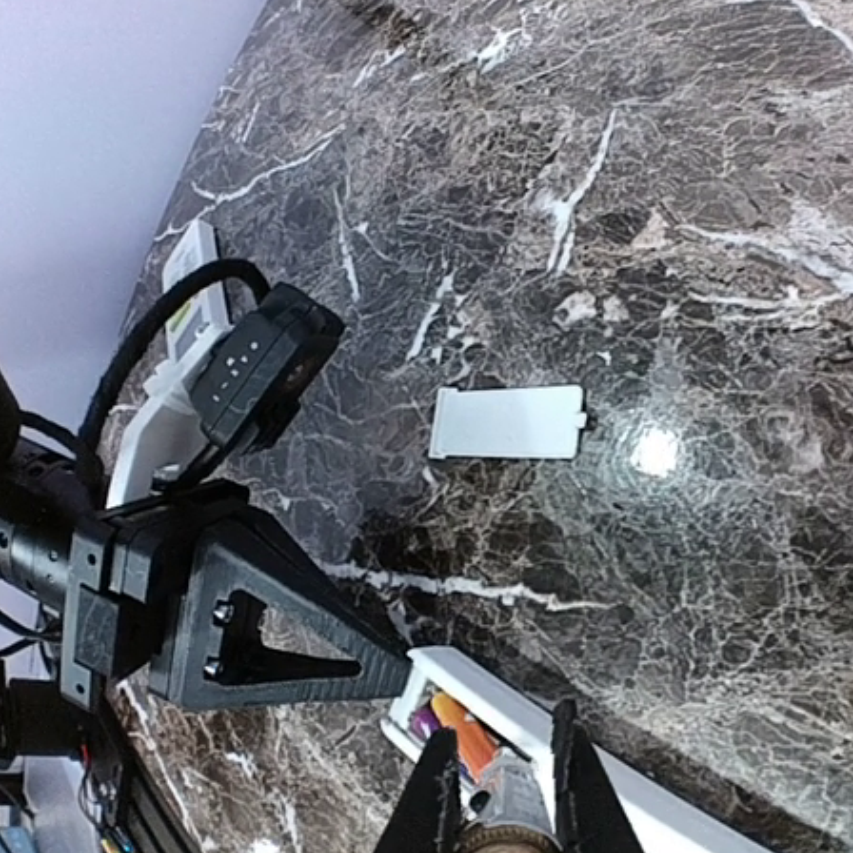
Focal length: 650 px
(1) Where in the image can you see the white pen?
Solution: This photo doesn't show any white pen.
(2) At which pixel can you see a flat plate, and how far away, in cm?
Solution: (507, 423), 22cm
